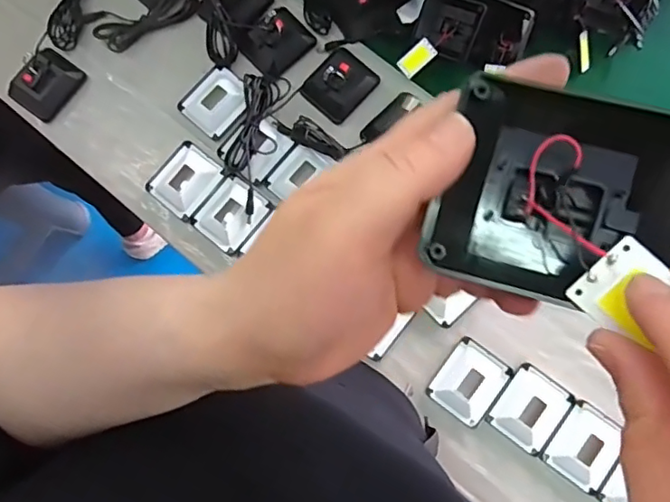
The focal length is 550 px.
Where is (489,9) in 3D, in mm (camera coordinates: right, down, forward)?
(182, -284, 647)

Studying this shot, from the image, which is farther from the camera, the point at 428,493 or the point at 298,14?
the point at 298,14

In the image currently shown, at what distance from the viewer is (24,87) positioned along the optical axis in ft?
2.176

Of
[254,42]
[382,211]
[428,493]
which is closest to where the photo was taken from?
[382,211]

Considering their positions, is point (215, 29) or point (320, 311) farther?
point (215, 29)

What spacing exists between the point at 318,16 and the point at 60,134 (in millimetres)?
358

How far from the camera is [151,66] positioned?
692 millimetres

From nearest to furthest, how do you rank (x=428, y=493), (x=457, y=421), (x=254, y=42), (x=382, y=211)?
(x=382, y=211), (x=428, y=493), (x=457, y=421), (x=254, y=42)

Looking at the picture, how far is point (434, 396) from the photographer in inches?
24.07

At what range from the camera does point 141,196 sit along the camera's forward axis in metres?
0.642

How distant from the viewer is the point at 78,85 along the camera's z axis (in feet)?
2.256

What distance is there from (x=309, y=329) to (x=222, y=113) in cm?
55.0

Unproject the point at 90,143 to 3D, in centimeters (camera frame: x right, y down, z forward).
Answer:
(-30.7, -13.6, 69.1)

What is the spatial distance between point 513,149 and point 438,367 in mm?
461

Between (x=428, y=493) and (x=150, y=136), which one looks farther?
(x=150, y=136)

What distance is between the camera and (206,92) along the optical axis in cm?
67.7

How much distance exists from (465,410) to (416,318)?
11.3 cm

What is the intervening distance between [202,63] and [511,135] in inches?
22.64

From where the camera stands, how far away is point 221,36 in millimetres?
667

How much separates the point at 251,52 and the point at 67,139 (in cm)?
25.7

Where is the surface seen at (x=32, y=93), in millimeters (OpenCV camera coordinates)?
(-366, -191, 666)

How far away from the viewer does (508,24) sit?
0.653m

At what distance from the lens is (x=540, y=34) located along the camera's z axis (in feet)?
2.225
